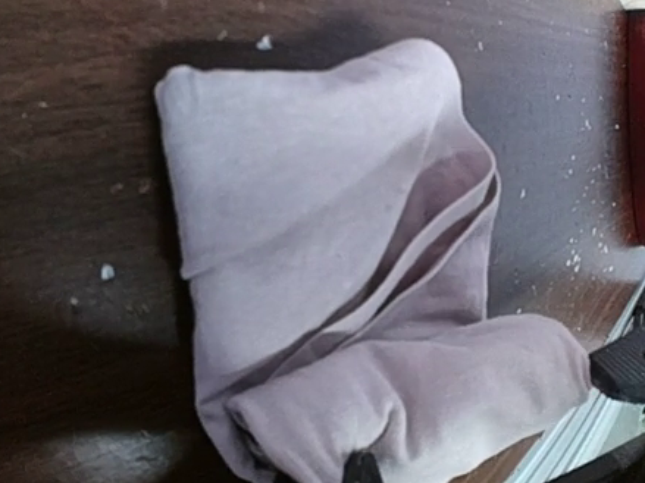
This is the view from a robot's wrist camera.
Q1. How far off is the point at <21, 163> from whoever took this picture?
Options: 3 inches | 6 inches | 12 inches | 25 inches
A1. 3 inches

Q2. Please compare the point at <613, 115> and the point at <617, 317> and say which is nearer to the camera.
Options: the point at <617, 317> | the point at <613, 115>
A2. the point at <613, 115>

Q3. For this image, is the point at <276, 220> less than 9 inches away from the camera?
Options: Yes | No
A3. Yes

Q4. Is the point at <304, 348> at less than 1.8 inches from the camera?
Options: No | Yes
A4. No

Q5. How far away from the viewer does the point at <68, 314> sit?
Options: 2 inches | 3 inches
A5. 3 inches

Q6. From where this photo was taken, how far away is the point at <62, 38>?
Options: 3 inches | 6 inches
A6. 3 inches

